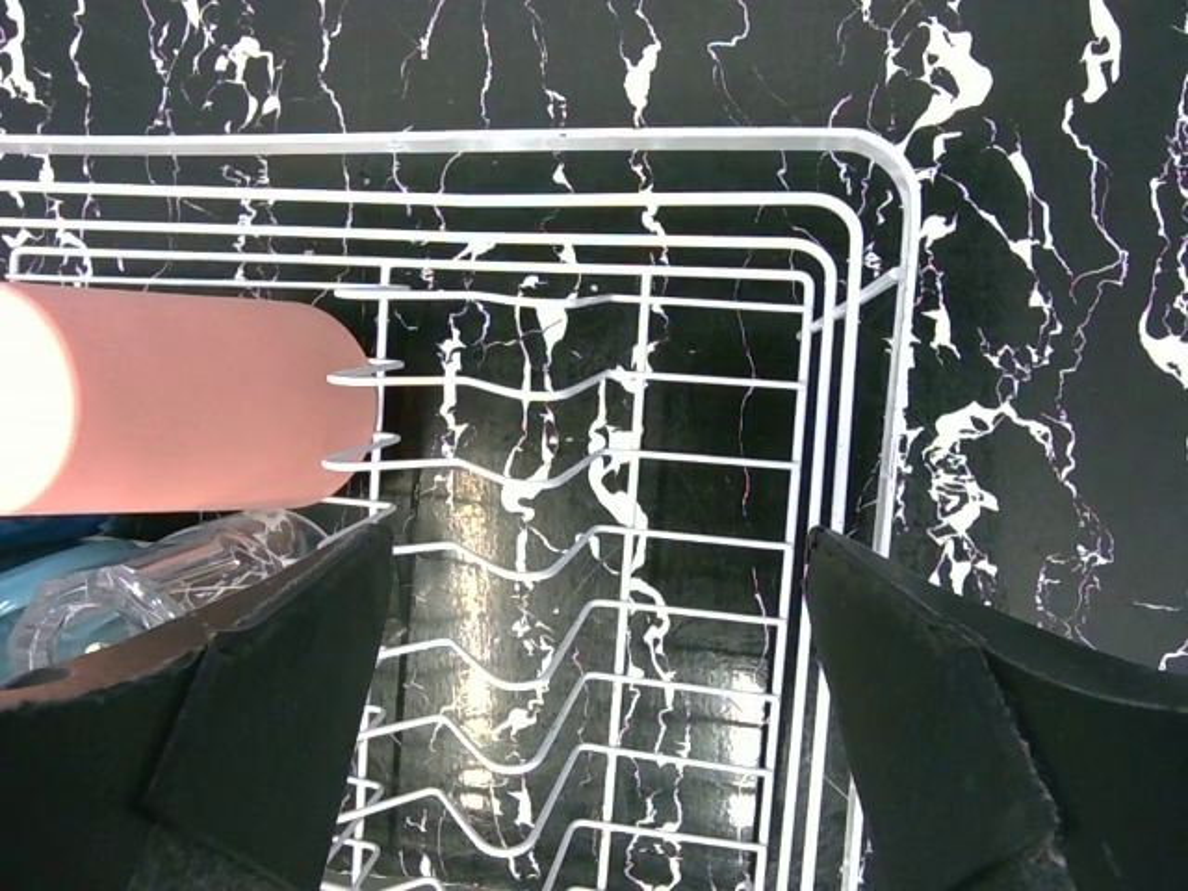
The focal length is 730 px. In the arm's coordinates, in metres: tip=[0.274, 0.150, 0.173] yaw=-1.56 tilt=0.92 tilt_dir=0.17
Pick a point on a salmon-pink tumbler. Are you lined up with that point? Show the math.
Salmon-pink tumbler: pixel (145, 403)
Where the gripper would land if it went straight down: (676, 511)
Gap right in the image ≈ -0.131 m
Gap up in the image ≈ 0.034 m
Image right, in the arm's axes = (cos(yaw), sin(yaw)) = (cos(-1.56), sin(-1.56)) = (0.011, -1.000)
Image up, in the arm's axes = (-sin(yaw), cos(yaw)) = (1.000, 0.011)
Move = gap right · image right + gap up · image up = -0.131 · (0.011, -1.000) + 0.034 · (1.000, 0.011) = (0.033, 0.131) m
Target = tip + move = (0.274, 0.150) + (0.033, 0.131) = (0.307, 0.281) m
Distance to move = √(0.033² + 0.131²) = 0.135 m
Lined up (within 0.02 m)? 0.135 ≥ 0.02, so no
